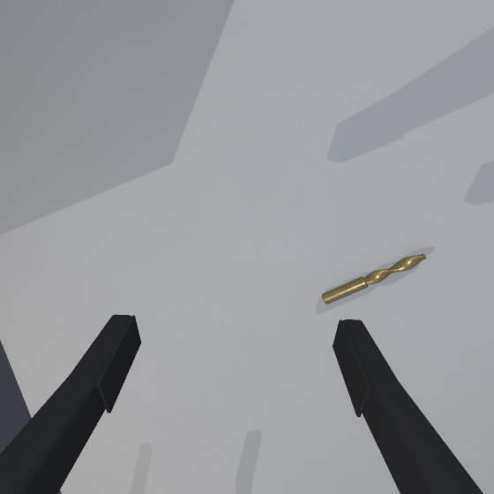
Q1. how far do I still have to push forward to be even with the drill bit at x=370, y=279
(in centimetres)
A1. Approx. 7.7 cm.

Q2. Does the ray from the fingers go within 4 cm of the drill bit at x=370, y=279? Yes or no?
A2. No.

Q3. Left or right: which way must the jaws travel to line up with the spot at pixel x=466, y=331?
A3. Right.

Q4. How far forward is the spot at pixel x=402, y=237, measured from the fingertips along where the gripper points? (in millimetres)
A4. Approx. 87 mm.

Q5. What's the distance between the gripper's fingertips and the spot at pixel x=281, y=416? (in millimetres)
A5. Approx. 187 mm.

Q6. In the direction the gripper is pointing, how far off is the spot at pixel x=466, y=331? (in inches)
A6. Approx. 2.1 in.

